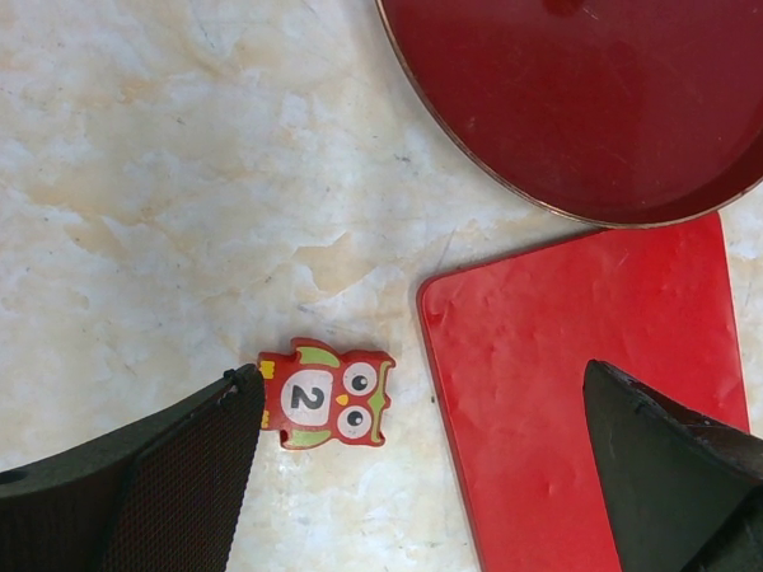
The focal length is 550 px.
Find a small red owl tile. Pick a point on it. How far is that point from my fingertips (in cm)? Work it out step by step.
Where the fingertips would meet: at (423, 376), depth ≈ 14.9 cm
Small red owl tile: at (326, 397), depth ≈ 28.0 cm
Ahead = object depth - fingertip depth = 28.0 - 14.9 = 13.1 cm
Right of the fingertips ≈ -5.0 cm
Down from the fingertips ≈ 2.8 cm
Total distance = √(ahead² + right² + down²) = √(13.1² + (-5.0)² + 2.8²) = 14.3 cm
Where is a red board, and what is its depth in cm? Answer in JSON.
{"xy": [614, 298], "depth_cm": 33.1}
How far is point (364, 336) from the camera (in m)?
0.300
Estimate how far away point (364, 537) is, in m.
0.314
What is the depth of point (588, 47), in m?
0.312
